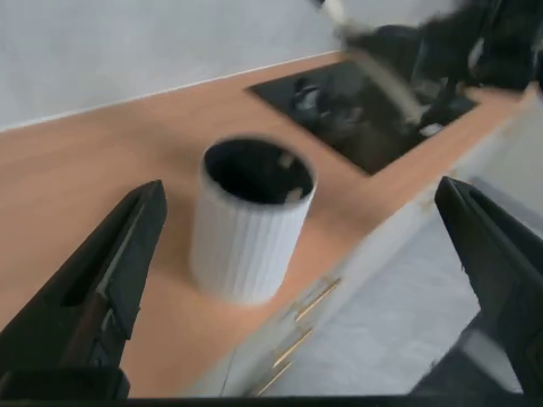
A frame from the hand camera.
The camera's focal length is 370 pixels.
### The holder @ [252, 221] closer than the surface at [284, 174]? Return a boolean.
true

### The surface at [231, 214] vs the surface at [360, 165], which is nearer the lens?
the surface at [231, 214]

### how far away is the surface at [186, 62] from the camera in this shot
35.6 inches

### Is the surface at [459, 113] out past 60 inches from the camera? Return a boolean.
false

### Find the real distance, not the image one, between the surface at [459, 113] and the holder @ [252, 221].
39.2 inches

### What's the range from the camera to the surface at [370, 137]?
38.0 inches

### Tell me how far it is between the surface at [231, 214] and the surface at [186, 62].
25.0 inches

